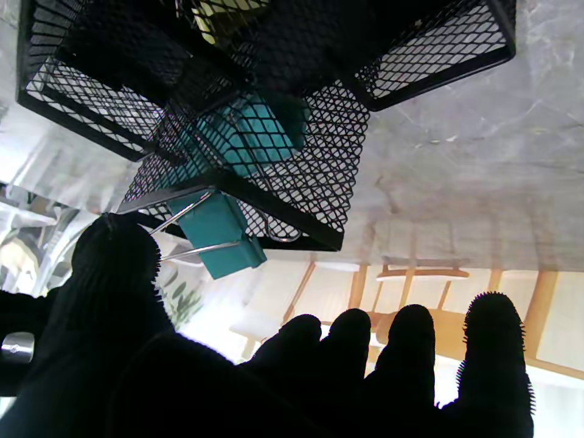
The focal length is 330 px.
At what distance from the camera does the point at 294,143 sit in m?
0.112

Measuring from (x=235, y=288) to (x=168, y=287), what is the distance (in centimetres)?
30.5

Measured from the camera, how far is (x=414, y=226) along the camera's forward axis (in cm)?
33.9

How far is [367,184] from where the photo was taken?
281 millimetres

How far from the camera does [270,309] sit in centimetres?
69.9

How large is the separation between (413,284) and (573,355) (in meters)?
0.207

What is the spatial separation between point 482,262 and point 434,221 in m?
0.128

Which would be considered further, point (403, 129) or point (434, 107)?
point (403, 129)

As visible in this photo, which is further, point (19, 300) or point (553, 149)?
point (19, 300)

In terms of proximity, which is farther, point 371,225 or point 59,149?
point 59,149

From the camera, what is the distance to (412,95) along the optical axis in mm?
117

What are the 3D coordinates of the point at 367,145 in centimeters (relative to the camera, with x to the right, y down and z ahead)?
(5.2, -5.0, 22.5)

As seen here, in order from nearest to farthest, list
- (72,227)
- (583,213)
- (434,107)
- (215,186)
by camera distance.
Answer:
(215,186) < (434,107) < (583,213) < (72,227)

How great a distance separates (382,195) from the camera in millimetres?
294

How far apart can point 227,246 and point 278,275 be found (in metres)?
0.607

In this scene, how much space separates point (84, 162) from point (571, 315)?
58.6 cm

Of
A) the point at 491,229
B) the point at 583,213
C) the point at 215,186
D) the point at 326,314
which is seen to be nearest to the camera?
the point at 215,186

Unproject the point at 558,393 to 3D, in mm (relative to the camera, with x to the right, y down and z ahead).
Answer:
(250, 164, 291)

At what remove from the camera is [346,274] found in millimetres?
602

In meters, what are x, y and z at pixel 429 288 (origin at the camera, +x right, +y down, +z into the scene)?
(0.195, 0.098, 0.456)

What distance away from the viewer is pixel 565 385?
11.45 inches

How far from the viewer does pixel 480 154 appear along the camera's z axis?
0.199m

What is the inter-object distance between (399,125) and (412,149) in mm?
26
